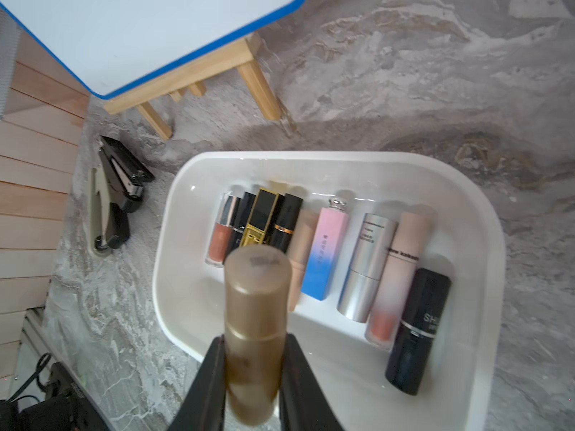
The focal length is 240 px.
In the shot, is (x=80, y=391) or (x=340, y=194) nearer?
(x=340, y=194)

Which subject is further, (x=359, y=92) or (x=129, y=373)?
(x=129, y=373)

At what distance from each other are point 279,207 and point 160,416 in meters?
0.302

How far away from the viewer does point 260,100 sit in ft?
0.779

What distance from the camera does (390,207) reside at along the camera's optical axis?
209mm

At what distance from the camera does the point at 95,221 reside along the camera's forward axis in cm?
37.0

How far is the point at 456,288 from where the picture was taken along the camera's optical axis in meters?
0.184

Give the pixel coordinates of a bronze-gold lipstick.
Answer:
(256, 306)

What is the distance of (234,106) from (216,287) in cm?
21.3

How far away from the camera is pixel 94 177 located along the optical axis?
1.325 feet

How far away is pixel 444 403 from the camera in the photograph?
0.164 meters

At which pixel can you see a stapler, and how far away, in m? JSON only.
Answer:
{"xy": [114, 202], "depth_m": 0.356}

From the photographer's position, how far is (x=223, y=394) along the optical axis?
7.5cm

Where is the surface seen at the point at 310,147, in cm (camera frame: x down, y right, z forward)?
(-6.5, 2.2, 25.1)

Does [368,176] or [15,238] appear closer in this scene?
[368,176]

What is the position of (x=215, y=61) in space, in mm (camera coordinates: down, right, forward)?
(-125, -63, 201)

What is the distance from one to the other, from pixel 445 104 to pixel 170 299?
288mm

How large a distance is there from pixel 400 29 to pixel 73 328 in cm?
66.4

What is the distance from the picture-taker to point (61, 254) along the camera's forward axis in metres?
0.503
